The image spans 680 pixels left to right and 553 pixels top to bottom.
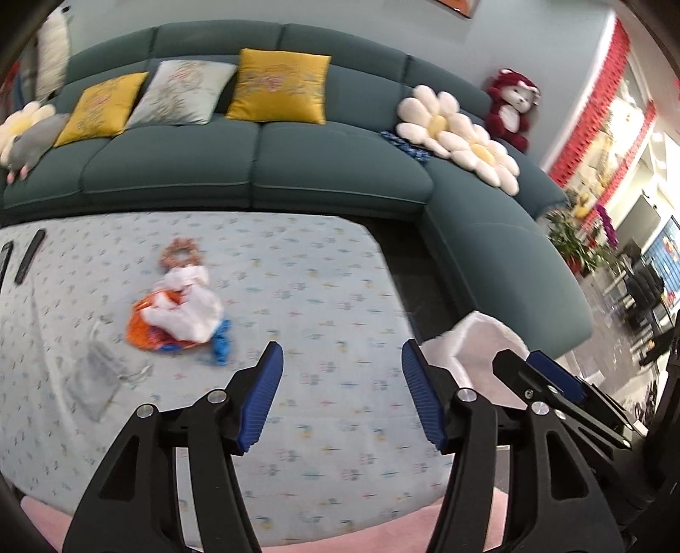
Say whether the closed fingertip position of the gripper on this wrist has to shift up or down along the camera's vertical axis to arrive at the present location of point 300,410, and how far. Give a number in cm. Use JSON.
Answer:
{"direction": "down", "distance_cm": 13.1}

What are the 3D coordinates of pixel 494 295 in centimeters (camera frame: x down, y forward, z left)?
(5.4, 67.1, -45.0)

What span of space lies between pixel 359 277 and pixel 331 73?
117.0 cm

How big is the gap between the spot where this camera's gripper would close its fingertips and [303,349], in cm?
23.3

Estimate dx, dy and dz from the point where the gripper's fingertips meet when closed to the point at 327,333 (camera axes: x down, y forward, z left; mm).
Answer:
(48, 244, 20)

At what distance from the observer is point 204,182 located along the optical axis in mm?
733

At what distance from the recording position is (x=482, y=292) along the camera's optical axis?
0.70 meters

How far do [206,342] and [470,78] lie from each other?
2.05 meters

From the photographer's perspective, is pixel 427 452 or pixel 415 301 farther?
pixel 415 301

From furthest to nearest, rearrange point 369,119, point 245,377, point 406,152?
point 369,119
point 406,152
point 245,377

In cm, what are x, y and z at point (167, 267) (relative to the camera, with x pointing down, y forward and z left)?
(-1.5, 36.3, 28.4)

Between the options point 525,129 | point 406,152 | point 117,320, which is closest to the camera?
point 117,320

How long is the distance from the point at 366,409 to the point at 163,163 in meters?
0.90

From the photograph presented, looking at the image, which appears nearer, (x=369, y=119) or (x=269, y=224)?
(x=269, y=224)

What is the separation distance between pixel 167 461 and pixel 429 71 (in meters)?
1.76

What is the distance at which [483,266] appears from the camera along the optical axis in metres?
0.73

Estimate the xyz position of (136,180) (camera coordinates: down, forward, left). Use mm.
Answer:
(-323, 638, 690)

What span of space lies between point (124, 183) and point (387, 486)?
1.06 meters

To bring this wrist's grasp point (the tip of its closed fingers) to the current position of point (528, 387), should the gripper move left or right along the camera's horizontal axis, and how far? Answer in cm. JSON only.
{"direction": "right", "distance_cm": 10.1}

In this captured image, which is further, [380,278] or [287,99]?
[287,99]

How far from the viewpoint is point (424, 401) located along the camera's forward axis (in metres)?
0.08

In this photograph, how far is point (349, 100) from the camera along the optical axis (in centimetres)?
110.9

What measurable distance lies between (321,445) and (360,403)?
0.255 feet

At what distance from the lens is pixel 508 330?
44.1 centimetres

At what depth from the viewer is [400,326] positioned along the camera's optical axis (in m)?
0.42

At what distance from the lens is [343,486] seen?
0.781 ft

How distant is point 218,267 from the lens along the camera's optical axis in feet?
1.29
